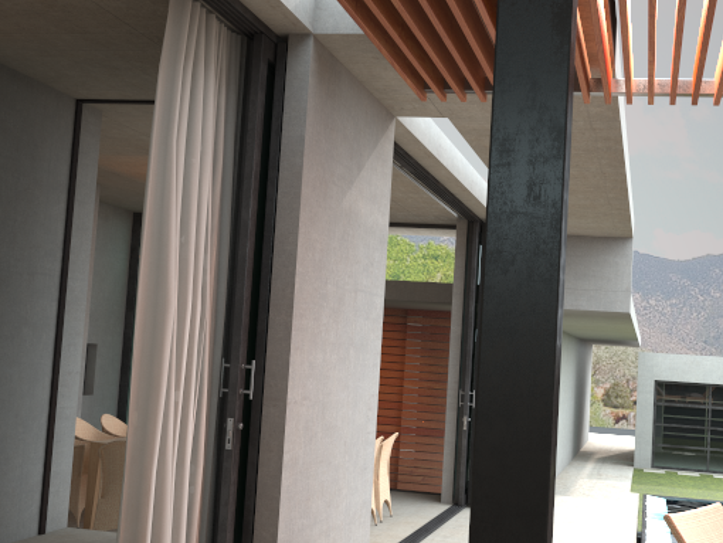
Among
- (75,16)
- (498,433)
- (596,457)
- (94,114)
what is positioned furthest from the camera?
(596,457)

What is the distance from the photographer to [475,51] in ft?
18.8

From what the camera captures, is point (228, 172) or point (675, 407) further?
point (675, 407)

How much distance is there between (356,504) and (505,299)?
237 inches

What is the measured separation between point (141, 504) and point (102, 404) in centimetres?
1031

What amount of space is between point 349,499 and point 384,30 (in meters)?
3.14

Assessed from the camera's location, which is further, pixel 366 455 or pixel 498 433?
pixel 366 455

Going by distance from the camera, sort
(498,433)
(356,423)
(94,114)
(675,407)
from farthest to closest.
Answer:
1. (675,407)
2. (94,114)
3. (356,423)
4. (498,433)

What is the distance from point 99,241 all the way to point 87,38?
28.5 ft

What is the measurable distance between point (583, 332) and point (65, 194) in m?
18.9

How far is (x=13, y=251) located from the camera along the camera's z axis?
7825 millimetres

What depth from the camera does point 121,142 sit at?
34.1 feet

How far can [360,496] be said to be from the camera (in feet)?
26.2

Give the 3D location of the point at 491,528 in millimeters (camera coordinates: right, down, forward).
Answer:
(205, 405, 2004)

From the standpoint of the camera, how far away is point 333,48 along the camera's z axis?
21.9ft

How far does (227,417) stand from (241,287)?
2.09 feet

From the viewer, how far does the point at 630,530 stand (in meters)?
13.2

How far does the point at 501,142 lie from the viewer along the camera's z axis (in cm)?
205

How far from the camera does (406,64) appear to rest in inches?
249

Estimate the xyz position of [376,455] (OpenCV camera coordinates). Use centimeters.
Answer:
(14, 180, 1237)

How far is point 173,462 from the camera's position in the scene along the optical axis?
5.78m

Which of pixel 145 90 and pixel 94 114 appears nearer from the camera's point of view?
pixel 145 90

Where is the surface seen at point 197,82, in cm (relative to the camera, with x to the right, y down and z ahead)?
(-78, -89, 590)
